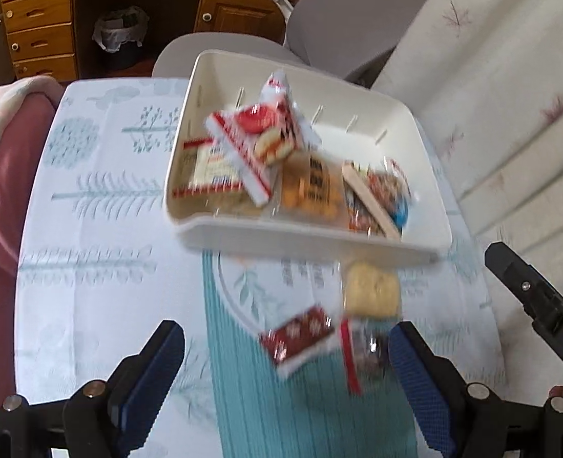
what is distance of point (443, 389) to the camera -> I'd say 7.0 cm.
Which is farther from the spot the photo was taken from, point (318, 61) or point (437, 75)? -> Point (318, 61), by depth.
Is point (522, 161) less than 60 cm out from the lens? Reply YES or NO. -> YES
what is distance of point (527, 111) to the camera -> Point (527, 111) sits about 34.2 cm away.
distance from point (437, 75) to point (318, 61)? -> Roughly 36.1 cm in a straight line.
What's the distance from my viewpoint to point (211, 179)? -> About 28.6 cm.
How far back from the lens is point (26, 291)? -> It's roughly 23.8 cm from the lens.
